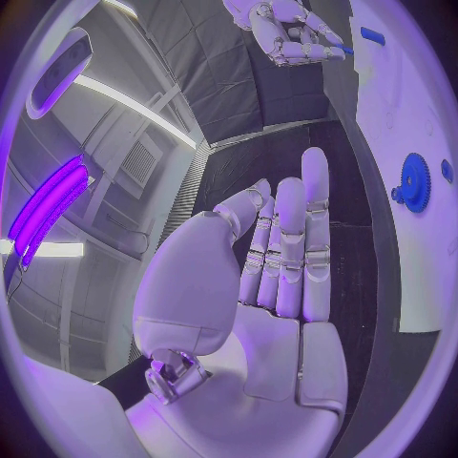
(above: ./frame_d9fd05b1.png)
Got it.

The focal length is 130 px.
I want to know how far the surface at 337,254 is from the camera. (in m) 0.55 m
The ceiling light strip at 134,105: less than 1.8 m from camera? yes
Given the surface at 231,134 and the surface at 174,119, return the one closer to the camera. the surface at 231,134
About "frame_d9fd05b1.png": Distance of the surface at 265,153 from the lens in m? 0.98 m
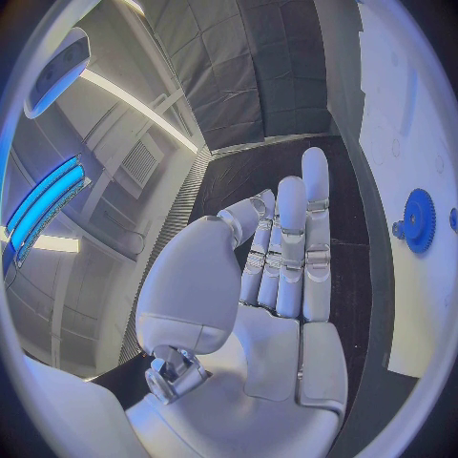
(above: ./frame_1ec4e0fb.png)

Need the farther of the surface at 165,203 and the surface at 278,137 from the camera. the surface at 165,203
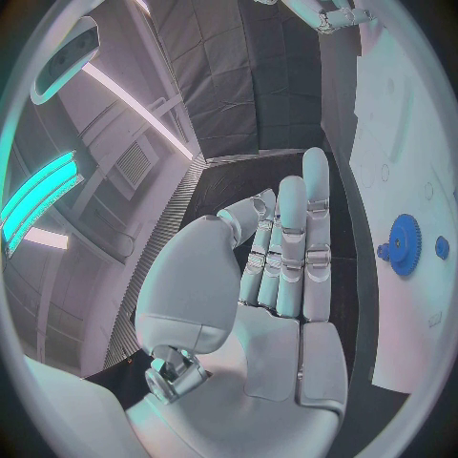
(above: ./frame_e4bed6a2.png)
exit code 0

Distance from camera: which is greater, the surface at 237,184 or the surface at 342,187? the surface at 237,184
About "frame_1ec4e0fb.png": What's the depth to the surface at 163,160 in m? 1.80 m
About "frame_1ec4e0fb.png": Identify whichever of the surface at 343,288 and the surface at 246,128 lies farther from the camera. the surface at 246,128
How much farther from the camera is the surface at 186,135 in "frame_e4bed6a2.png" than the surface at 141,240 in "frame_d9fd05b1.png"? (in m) 0.75 m
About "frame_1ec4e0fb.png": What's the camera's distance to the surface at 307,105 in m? 0.73 m
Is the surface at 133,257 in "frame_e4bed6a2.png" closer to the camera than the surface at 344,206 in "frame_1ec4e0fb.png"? no
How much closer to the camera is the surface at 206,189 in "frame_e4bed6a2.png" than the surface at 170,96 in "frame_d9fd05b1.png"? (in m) 0.35 m
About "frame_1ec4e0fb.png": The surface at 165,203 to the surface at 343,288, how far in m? 1.72 m
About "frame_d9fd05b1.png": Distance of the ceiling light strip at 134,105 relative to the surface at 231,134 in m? 1.04 m
